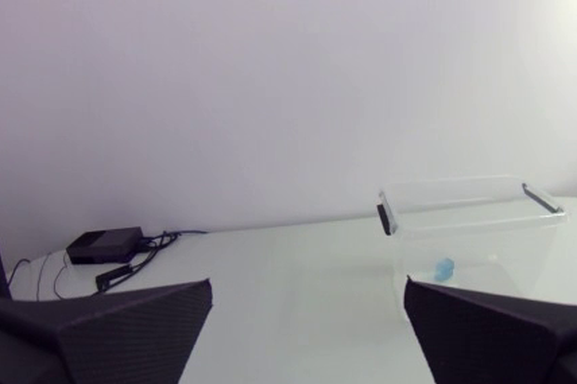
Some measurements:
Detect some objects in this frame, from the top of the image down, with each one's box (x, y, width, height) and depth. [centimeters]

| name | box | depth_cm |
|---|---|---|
| clear plastic box | [380, 177, 186, 123] | 33.7 |
| black electronic box | [66, 226, 77, 38] | 69.0 |
| black cable | [92, 230, 114, 65] | 79.2 |
| blue object | [434, 257, 20, 25] | 38.0 |

